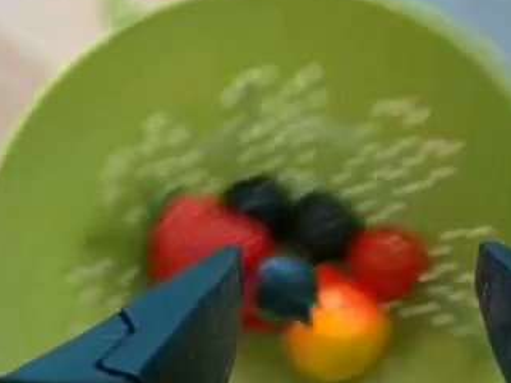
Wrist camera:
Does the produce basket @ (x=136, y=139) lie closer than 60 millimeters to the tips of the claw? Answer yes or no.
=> no
